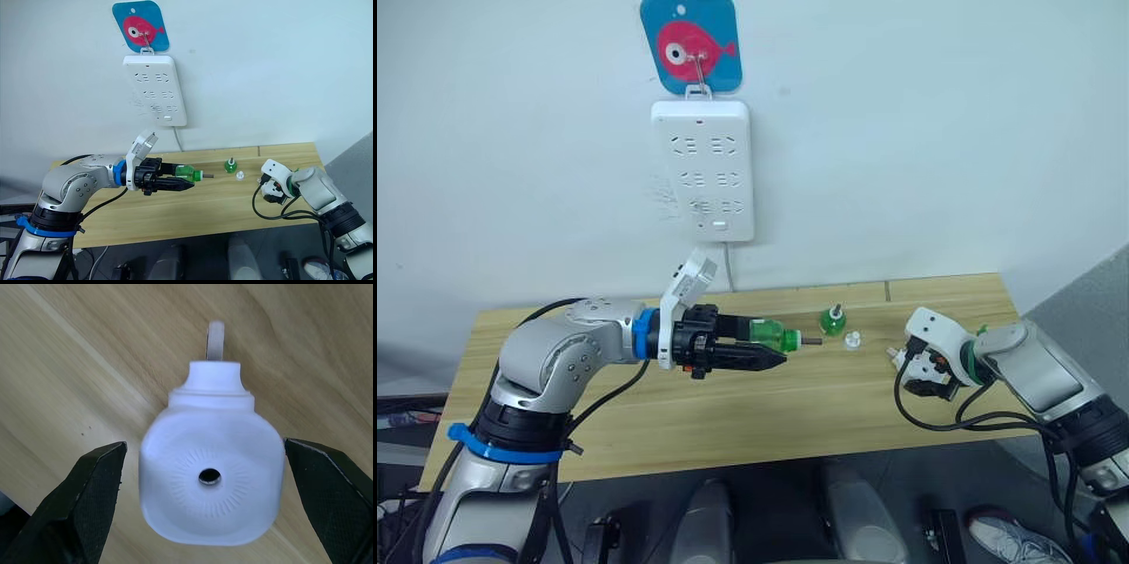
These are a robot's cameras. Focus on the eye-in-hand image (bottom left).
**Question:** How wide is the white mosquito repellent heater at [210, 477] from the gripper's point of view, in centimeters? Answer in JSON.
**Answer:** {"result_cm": 5.0}

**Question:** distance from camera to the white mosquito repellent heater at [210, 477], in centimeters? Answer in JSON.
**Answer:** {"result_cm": 8.8}

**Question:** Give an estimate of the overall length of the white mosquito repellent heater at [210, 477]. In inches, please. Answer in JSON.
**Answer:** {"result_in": 3.8}

